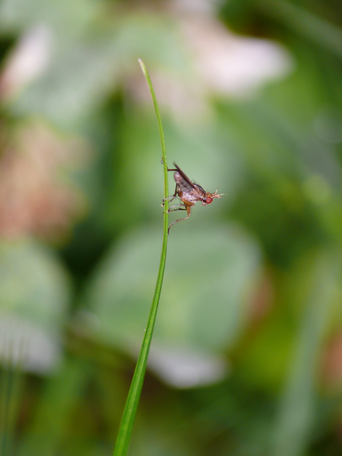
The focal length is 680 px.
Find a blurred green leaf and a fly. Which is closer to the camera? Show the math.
Blurred green leaf: pixel (185, 290), depth ≈ 11.3 cm
Fly: pixel (188, 194), depth ≈ 7.3 cm
Compare the depths: 7.3 < 11.3
Closer to the camera: fly
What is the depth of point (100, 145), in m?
0.12
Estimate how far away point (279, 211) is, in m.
0.13
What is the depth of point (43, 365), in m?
0.10
